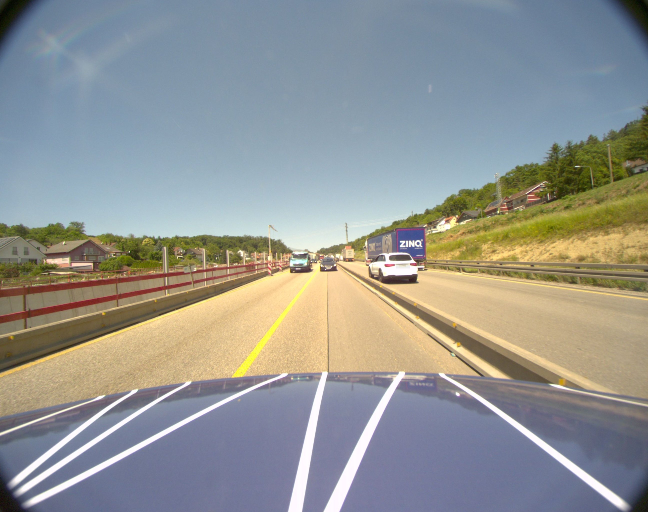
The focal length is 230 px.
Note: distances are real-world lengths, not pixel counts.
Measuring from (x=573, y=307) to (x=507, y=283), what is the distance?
17.7ft

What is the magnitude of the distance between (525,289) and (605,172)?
5941 cm

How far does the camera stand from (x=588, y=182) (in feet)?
147

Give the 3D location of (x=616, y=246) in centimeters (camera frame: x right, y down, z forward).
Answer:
(1539, -64, 1201)

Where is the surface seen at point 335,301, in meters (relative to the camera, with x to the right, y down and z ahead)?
(0.37, 1.59, 8.48)

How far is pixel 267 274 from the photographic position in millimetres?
21504

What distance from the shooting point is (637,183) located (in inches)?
1058

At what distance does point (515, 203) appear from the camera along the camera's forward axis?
77916mm

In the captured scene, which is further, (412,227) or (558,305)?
(412,227)

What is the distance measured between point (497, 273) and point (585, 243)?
5822mm

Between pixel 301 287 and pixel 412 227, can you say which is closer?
pixel 301 287

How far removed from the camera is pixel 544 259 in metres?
15.0

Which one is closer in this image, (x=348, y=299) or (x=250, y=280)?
(x=348, y=299)

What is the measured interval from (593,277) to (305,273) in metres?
19.1

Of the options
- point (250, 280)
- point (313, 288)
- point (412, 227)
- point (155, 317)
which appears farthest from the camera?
point (412, 227)

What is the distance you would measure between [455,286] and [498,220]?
169 ft

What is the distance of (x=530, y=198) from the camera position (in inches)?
2824

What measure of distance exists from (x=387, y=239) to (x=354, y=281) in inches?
386

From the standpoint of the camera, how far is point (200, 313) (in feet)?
24.4

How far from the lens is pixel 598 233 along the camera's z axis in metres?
13.9

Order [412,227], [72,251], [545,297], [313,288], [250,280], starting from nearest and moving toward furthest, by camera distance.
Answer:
[545,297] < [313,288] < [250,280] < [412,227] < [72,251]

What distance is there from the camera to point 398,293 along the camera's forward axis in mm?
9650

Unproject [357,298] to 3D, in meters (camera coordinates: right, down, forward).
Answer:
(1.23, 1.56, 8.84)
